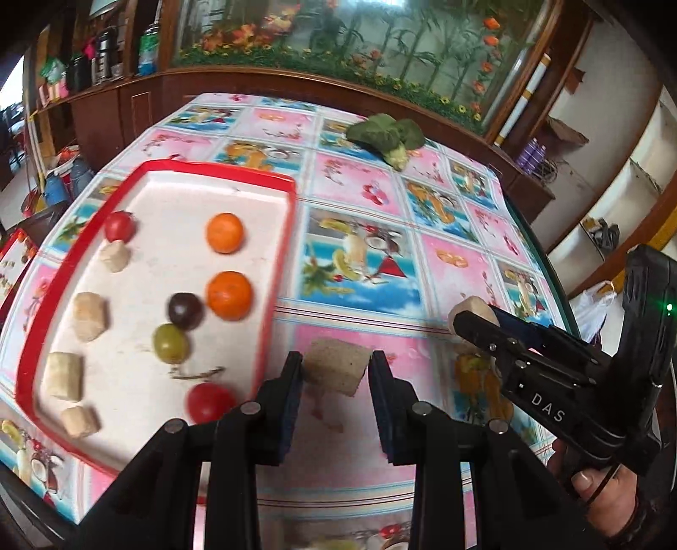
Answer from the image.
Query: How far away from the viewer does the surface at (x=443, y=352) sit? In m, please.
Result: Its depth is about 0.224 meters.
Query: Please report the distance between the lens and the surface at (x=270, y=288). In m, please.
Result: The surface at (x=270, y=288) sits about 0.208 meters away.
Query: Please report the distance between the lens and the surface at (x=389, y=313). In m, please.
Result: 0.232 meters from the camera.
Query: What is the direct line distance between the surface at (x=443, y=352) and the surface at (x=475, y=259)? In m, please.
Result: 0.172 meters
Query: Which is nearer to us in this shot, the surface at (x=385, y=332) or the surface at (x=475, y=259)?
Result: the surface at (x=385, y=332)
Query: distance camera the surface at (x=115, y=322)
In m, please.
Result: Its depth is about 0.149 meters.
